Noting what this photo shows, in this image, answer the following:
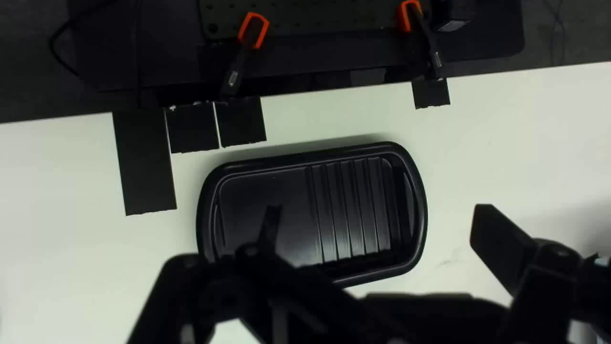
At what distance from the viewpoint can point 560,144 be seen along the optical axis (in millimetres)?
499

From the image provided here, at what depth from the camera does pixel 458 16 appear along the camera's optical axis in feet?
1.557

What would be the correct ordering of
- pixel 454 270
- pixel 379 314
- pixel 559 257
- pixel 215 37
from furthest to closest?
pixel 454 270, pixel 215 37, pixel 559 257, pixel 379 314

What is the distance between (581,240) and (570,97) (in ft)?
0.679

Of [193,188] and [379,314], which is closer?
[379,314]

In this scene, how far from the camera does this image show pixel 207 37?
1.397 ft

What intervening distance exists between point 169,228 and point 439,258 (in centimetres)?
33.6

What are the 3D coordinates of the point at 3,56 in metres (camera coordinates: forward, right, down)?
(0.944, -0.819, -0.315)

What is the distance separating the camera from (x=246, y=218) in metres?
0.394

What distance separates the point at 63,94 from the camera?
3.192 feet

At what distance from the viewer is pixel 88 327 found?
36.4cm

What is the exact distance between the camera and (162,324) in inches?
3.32

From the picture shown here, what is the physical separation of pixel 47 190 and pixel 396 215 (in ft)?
1.258

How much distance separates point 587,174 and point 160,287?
2.003ft

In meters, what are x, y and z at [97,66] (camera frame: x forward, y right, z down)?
(0.402, -0.241, -0.123)

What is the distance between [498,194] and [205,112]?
1.296ft

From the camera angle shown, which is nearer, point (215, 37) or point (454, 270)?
point (215, 37)

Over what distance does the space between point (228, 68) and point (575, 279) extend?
1.255 feet

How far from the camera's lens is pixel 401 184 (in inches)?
16.85

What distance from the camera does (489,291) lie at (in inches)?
18.71

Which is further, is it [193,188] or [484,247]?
[193,188]

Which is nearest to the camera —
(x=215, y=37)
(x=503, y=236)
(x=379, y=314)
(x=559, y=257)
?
(x=379, y=314)

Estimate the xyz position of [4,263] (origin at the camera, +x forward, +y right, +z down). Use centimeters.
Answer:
(34.7, -30.0, 8.9)
